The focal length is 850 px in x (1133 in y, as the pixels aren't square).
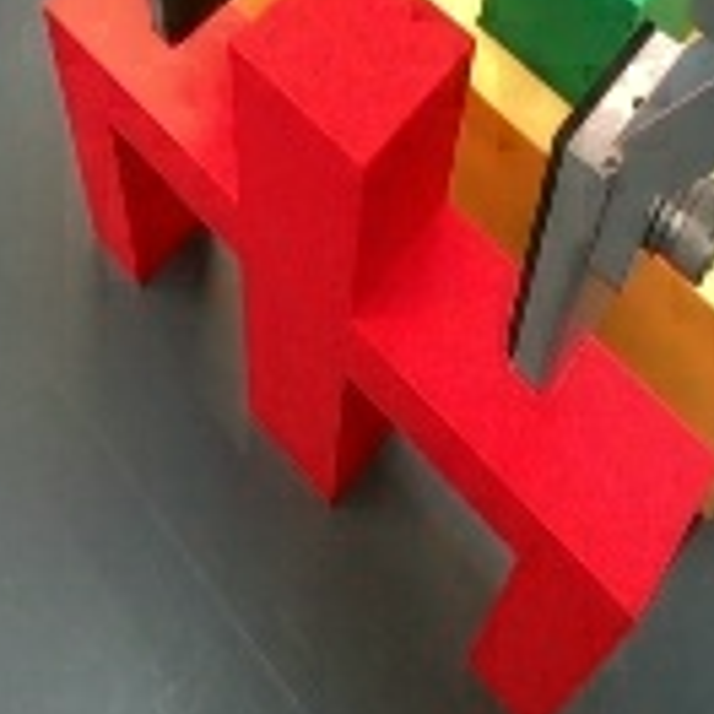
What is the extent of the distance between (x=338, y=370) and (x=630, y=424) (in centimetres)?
5.6

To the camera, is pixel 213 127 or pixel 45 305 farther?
pixel 45 305

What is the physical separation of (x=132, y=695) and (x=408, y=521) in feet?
0.240

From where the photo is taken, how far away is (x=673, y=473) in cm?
15.0

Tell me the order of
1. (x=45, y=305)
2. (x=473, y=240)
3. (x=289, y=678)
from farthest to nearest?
(x=45, y=305), (x=289, y=678), (x=473, y=240)

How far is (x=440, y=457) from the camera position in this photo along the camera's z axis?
6.30 inches

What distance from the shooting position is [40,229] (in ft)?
0.785

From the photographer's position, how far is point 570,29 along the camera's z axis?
190 millimetres

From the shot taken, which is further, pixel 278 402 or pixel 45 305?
pixel 45 305

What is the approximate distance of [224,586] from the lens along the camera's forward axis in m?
0.204

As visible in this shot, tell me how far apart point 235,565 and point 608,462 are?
96 millimetres

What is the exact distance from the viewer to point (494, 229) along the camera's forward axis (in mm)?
218

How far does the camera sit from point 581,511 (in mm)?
146

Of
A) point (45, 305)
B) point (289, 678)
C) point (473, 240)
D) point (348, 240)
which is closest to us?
point (348, 240)

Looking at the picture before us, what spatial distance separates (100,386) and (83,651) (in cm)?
5.3

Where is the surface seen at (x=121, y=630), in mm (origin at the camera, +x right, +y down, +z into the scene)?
(-56, 49, 198)

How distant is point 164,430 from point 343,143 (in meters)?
0.107

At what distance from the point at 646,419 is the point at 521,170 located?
64 mm

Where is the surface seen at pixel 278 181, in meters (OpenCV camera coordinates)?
(-0.014, -0.023, 0.149)

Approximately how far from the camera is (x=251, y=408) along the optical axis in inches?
8.60

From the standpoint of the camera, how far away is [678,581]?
0.703ft

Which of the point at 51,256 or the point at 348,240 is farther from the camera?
the point at 51,256

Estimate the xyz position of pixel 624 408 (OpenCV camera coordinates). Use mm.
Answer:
(48, 7, 154)
